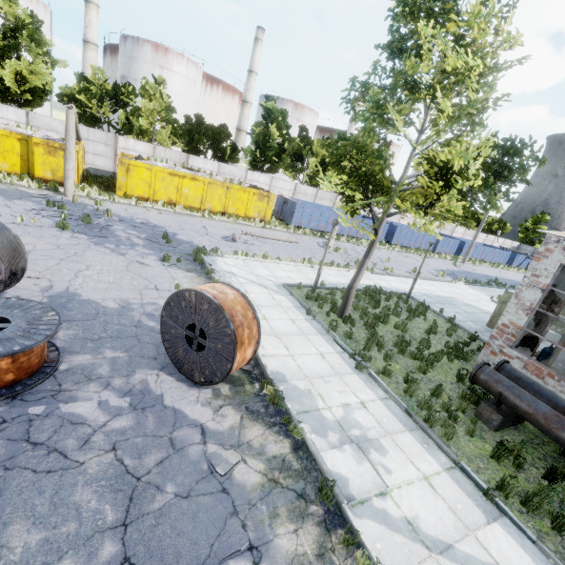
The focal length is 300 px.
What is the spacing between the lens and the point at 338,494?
4898 mm

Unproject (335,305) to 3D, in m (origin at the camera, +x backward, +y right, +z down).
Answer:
(-12.84, 2.27, 0.97)

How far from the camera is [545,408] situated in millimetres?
6786

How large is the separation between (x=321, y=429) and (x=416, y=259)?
27.3 metres

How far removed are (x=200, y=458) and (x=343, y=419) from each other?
10.4 ft

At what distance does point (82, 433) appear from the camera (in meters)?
4.95

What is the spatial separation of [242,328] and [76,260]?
7.99 meters

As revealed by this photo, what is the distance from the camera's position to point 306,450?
224 inches

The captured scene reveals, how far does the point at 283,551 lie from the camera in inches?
161

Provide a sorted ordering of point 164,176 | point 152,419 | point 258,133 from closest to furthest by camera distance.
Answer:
point 152,419, point 164,176, point 258,133

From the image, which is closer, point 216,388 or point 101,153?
point 216,388

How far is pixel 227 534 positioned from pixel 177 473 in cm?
117

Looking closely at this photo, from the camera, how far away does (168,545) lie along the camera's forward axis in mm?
3852

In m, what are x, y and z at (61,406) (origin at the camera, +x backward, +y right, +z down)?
(-5.33, -3.79, 2.13)

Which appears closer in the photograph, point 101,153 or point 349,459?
point 349,459

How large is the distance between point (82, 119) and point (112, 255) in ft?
82.1

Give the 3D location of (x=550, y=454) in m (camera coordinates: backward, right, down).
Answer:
(-7.32, 6.64, 4.25)

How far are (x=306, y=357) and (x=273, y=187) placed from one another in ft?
91.0

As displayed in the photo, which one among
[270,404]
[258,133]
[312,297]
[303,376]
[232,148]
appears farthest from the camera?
[232,148]

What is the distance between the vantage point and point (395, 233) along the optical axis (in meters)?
33.9

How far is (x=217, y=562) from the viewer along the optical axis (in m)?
3.80

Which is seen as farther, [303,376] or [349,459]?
[303,376]

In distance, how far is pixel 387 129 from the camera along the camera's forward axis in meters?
10.3
